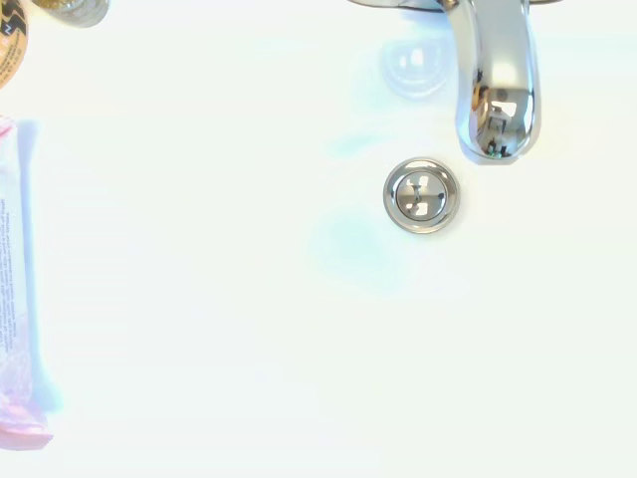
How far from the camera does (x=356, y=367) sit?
48.7 cm

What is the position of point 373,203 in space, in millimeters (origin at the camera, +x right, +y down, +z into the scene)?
(39, -33, 499)

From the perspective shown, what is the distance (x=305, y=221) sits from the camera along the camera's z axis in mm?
501

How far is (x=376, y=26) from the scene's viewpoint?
0.51 metres

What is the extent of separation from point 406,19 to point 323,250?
209mm

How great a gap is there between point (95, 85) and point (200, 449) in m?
0.32

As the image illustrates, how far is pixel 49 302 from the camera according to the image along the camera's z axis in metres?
0.51

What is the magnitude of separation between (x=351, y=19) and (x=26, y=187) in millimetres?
315

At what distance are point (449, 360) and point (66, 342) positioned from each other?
318 mm

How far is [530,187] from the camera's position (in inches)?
19.23

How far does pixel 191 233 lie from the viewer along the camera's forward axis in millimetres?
506

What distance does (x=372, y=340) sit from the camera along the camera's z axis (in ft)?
1.60

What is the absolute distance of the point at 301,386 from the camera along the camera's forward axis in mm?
488

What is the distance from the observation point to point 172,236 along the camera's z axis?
50.7 centimetres

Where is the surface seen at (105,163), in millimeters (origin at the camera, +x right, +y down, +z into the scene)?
(-190, -67, 515)

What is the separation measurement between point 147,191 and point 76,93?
0.11 m

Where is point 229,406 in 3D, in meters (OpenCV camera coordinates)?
(-0.080, 0.135, 0.491)

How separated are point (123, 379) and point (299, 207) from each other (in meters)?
0.20
